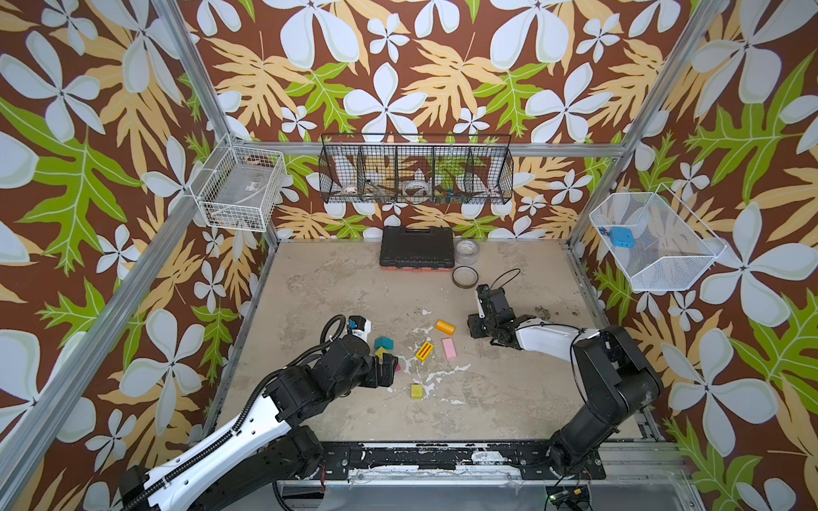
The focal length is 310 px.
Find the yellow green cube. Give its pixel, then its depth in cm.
(417, 392), 83.5 cm
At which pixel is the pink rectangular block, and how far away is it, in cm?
(450, 352), 93.5 cm
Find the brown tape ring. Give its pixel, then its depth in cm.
(464, 276), 111.4 cm
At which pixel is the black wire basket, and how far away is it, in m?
(361, 167), 0.982 m
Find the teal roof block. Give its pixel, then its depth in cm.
(388, 343), 95.4 cm
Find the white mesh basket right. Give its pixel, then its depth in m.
(659, 245), 0.828 m
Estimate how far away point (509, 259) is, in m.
1.175
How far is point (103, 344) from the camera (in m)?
0.527
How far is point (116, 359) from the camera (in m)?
0.590
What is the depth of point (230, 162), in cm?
91.2
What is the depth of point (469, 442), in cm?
79.1
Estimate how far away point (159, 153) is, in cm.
68.6
